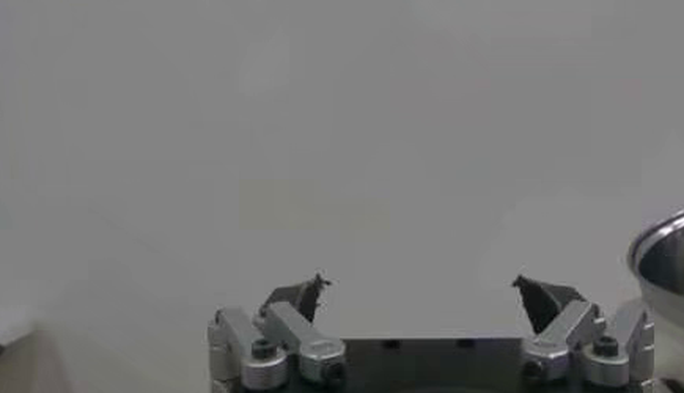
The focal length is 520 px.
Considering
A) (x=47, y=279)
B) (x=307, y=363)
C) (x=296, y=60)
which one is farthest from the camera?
(x=47, y=279)

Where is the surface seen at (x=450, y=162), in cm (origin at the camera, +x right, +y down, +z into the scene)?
(12.7, -3.9, 58.9)

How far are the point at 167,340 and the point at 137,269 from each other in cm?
9.5

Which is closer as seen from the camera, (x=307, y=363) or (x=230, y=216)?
(x=307, y=363)

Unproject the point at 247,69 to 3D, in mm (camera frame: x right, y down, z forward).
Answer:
(-105, -144, 592)

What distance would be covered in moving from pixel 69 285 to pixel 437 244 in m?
0.448

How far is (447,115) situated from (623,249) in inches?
10.48

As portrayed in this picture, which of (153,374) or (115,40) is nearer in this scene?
(115,40)

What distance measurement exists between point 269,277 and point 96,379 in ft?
0.847

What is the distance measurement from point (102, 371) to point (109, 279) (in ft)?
0.399

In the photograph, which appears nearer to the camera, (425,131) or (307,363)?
(307,363)

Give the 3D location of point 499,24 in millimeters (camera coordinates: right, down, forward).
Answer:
(175, -191, 551)

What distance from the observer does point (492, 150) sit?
580 millimetres

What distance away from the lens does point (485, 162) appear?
1.918 ft

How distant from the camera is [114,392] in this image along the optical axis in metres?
0.688

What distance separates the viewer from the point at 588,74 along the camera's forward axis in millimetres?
551

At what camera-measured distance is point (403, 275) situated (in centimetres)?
62.4

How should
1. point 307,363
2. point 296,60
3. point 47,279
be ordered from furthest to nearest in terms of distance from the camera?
point 47,279 > point 296,60 > point 307,363

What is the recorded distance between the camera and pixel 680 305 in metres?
0.287

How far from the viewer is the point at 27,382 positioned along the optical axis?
27.28 inches

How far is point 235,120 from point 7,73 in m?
0.266

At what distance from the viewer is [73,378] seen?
68.8cm

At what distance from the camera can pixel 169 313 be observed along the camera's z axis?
26.00 inches
